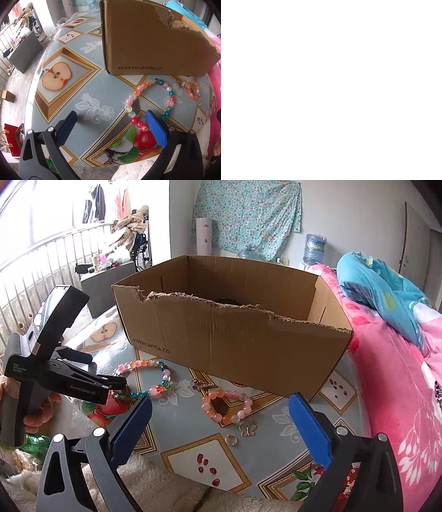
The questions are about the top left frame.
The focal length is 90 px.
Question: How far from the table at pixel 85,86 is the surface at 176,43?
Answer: About 147 mm.

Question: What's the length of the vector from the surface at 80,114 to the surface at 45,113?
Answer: Straight line: 67 mm.

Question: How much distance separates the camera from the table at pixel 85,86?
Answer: Roughly 133 mm from the viewpoint.

